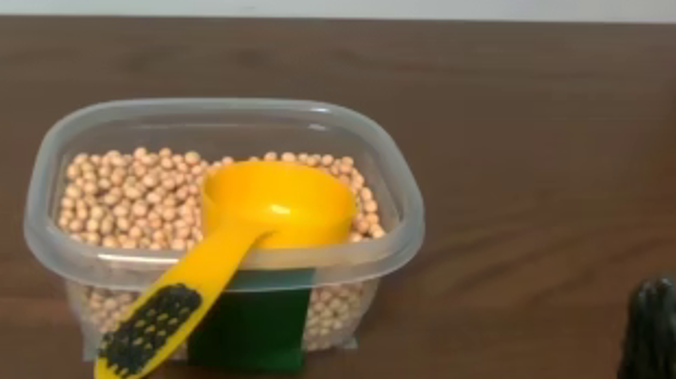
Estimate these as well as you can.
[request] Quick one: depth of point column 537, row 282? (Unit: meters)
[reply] 0.379 m
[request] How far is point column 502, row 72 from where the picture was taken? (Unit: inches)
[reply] 22.8 in
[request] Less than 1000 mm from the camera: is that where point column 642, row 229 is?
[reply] Yes
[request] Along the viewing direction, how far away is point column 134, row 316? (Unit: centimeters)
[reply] 21.0 cm
